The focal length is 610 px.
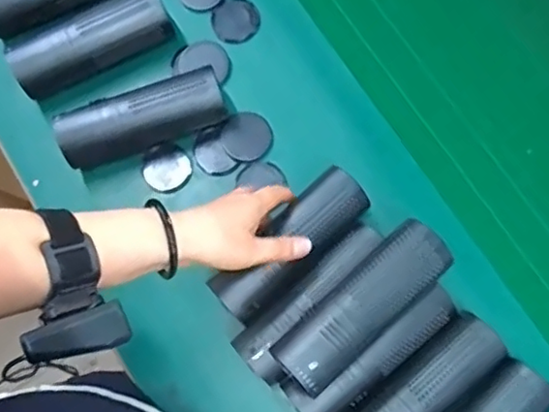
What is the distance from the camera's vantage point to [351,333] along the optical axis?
1.588ft

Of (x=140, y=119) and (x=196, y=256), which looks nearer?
(x=196, y=256)

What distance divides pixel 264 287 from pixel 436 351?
0.159m

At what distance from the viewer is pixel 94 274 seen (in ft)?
1.347

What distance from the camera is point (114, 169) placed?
0.631m

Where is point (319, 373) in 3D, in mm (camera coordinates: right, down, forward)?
(36, 137, 482)

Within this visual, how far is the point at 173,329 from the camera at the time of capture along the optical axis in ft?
2.043

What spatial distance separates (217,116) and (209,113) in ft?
0.051

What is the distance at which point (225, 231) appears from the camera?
48.4 cm

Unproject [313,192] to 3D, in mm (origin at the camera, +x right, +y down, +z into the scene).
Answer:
(35, -10, 561)

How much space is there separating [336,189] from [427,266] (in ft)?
0.375

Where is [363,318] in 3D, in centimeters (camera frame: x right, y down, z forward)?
(7.2, 9.2, 48.5)

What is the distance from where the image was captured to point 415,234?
0.503 metres

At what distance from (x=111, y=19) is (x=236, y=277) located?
0.289m

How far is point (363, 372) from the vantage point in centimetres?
50.9

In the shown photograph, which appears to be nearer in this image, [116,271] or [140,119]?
[116,271]

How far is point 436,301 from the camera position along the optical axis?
0.528 metres

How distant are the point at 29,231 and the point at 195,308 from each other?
26.0 centimetres

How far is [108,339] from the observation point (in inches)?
16.27

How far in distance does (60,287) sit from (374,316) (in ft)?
0.798
